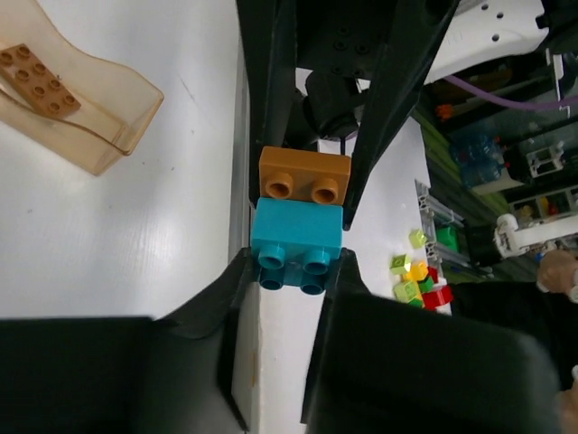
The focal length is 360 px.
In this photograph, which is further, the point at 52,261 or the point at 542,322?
the point at 542,322

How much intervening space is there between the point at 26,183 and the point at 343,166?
0.924 ft

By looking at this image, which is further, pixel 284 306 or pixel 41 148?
pixel 284 306

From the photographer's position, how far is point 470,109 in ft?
13.122

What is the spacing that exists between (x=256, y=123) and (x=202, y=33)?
1.394ft

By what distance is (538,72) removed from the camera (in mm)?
3594

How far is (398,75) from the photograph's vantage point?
0.116 meters

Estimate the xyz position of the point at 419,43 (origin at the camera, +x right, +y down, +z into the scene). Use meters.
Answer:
(0.041, -0.056, 0.111)

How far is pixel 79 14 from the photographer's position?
1.167 feet

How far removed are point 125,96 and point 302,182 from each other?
0.277 meters

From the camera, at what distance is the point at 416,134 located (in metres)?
0.987

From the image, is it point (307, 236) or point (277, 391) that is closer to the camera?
point (307, 236)

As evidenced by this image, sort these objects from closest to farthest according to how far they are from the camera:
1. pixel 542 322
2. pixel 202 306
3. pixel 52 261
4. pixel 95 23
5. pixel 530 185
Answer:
pixel 202 306
pixel 52 261
pixel 95 23
pixel 542 322
pixel 530 185

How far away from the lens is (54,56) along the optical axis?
0.318 metres

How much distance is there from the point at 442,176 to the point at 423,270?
324.5 cm

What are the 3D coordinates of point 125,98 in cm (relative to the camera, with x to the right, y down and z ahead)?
(-15.4, -11.5, 33.2)

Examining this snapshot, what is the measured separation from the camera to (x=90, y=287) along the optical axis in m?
0.297

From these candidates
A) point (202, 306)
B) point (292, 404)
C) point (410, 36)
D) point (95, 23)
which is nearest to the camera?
point (202, 306)

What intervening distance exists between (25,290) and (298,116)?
0.370 m

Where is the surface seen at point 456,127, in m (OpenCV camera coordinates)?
(1.930, -1.073, 4.060)

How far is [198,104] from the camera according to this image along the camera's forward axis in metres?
0.439

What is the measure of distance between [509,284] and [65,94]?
1.145 meters

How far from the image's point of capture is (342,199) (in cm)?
12.9
